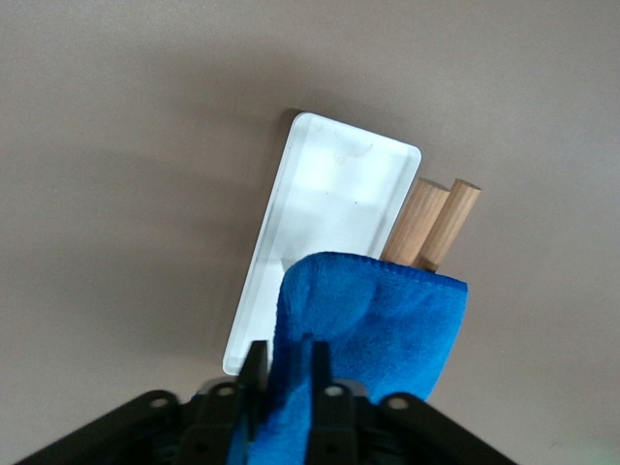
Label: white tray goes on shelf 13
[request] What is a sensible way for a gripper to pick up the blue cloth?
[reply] Pinch a fold of the cloth gently and lift it slowly so it doesn't drag the things beside it.
[request] Give me the range from the camera to pixel <255, 411>. Answer in m. Number only.
[reply] 0.132
[request] i need the depth for the towel at <377, 320>
Answer in m. Number only.
[reply] 0.171
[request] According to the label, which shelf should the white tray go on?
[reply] The white tray should go on shelf 13.
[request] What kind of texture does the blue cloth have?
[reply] Soft and fuzzy
[request] Going by depth from the camera, is pixel <514, 81> the nearer one relative to pixel <556, 367>?
[reply] Yes
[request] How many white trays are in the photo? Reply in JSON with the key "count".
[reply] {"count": 1}
